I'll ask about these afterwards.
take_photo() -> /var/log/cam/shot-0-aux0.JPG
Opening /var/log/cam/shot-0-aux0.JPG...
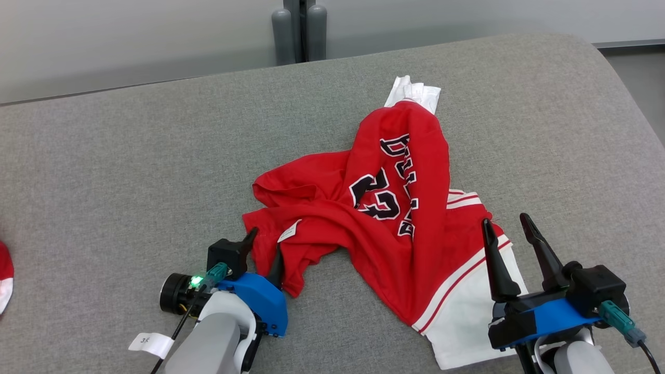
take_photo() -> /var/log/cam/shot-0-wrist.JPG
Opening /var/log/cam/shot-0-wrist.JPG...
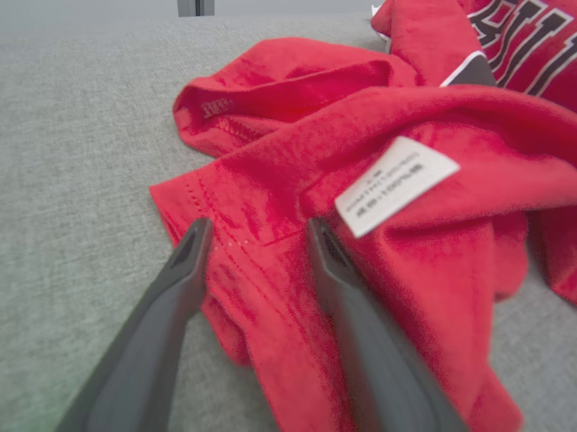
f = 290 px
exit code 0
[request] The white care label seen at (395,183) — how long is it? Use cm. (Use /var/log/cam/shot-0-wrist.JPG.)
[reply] 3.0 centimeters
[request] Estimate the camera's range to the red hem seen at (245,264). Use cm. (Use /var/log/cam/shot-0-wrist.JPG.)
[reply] 9.5 centimeters
